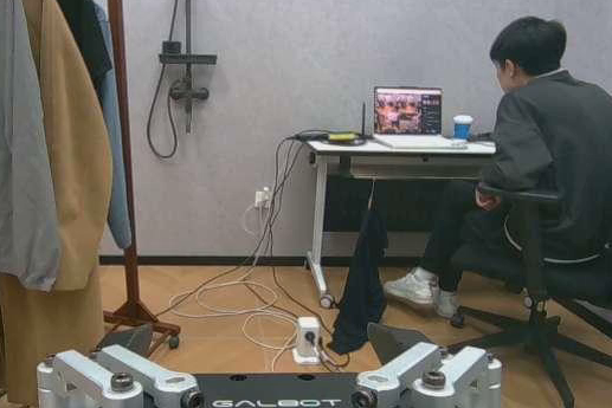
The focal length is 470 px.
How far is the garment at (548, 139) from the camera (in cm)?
151.1
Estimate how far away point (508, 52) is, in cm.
154.1
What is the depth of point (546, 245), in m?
1.480
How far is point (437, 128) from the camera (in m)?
2.255
